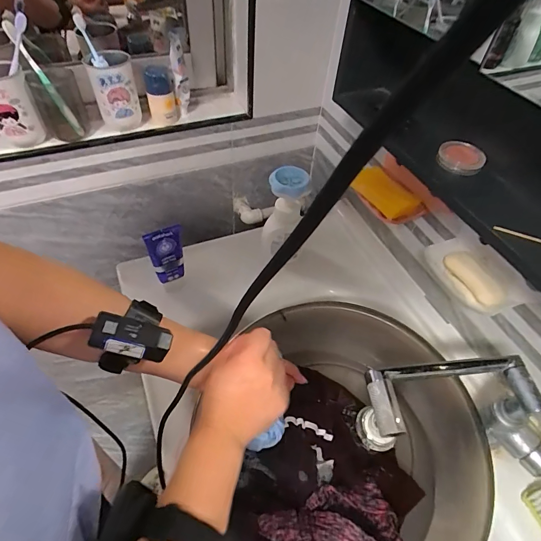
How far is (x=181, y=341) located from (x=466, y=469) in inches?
15.81

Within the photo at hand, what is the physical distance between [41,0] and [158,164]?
2.642 feet

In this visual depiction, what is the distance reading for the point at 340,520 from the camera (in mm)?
459

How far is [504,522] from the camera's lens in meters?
0.500

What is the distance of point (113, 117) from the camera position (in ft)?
2.204

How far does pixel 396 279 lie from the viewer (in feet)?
2.344

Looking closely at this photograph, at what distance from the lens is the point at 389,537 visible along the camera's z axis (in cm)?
45.5

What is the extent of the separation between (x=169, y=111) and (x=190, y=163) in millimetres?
115

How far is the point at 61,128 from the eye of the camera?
657 millimetres

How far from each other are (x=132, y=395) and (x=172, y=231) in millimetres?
1001

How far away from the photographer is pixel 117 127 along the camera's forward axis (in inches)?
27.06

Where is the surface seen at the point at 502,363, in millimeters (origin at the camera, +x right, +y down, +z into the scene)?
(277, 111, 433)

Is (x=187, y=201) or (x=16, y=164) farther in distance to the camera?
(x=187, y=201)

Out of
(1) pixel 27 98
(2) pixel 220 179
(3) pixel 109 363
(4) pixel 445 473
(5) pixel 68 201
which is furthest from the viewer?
(2) pixel 220 179

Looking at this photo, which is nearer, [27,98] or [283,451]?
[283,451]

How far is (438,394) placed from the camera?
0.502 m

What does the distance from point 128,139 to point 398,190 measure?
51.3 centimetres

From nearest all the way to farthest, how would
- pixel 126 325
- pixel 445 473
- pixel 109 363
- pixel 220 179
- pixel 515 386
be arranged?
pixel 126 325 < pixel 109 363 < pixel 515 386 < pixel 445 473 < pixel 220 179

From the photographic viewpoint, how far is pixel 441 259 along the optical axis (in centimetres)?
52.0

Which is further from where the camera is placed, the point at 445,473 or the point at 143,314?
the point at 445,473

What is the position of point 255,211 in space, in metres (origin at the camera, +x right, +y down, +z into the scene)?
(-0.038, -0.146, 0.900)

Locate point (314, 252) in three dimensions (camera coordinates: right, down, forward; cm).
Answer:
(9.5, -3.9, 79.6)

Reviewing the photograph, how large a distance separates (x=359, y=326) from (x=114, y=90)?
576 millimetres
